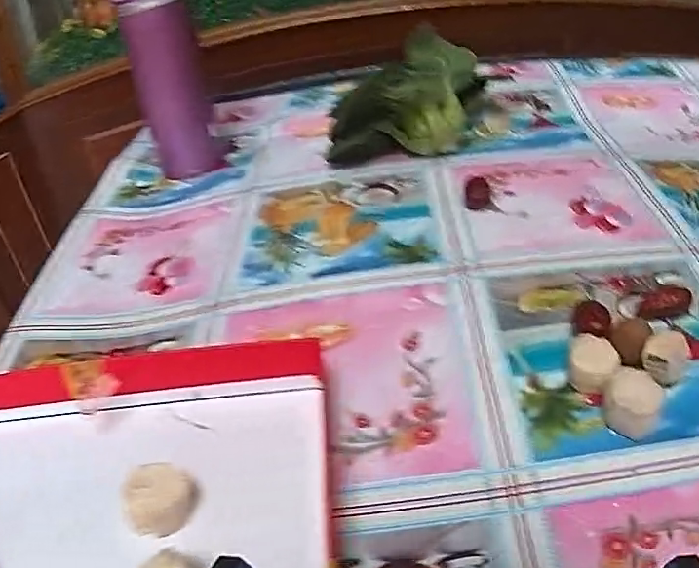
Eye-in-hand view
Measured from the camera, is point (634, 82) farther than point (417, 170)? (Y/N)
Y.

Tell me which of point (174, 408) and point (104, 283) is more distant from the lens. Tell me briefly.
The more distant is point (104, 283).

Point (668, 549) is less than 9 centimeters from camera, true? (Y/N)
N.

